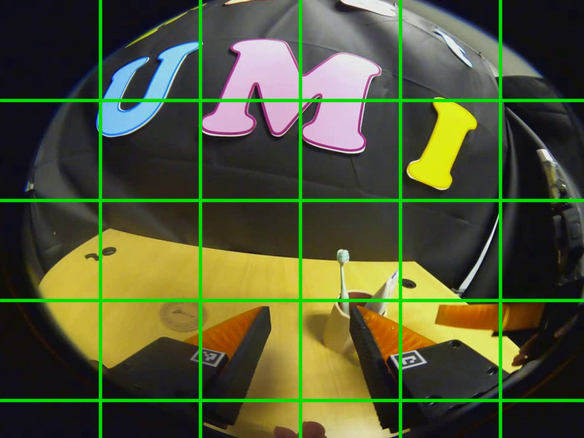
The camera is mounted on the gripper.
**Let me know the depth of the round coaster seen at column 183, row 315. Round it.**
~27 cm

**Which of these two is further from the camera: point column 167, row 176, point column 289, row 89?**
point column 167, row 176

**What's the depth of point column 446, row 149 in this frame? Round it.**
~38 cm

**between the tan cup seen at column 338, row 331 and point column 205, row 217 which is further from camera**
point column 205, row 217

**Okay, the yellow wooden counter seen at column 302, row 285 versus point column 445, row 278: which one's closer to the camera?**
the yellow wooden counter seen at column 302, row 285

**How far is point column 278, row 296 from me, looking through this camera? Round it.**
~38 cm

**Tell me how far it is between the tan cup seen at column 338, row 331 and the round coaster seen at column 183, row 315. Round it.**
~27 cm

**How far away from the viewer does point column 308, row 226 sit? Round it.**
~49 cm

